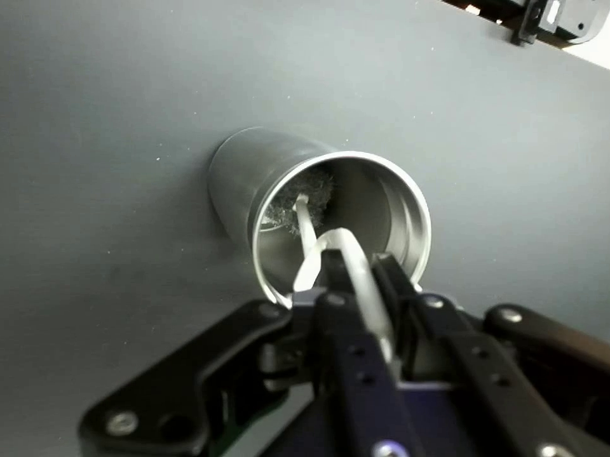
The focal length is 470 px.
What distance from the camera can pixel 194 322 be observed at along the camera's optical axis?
1.455 ft

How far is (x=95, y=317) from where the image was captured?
1.379 feet

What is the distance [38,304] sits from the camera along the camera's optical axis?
1.334 feet

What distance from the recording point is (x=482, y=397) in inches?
3.41

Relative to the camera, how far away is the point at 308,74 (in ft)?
1.400

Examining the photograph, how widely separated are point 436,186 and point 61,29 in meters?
0.368

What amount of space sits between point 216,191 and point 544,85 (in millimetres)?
348

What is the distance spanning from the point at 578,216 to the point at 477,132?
0.154 meters

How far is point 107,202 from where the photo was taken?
0.405 meters

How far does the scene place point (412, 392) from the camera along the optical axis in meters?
0.097

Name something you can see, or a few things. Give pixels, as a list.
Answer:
- brush [305, 221]

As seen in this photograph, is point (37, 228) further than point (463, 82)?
No

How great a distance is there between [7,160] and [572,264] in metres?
0.573

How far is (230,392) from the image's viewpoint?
0.102 meters

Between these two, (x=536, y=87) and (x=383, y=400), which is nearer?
(x=383, y=400)

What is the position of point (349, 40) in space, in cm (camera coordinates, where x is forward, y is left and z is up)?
(43.0, -4.0, 17.2)

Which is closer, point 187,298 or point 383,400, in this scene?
point 383,400

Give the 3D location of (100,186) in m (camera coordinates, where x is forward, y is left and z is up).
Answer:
(0.401, 0.181, 0.037)
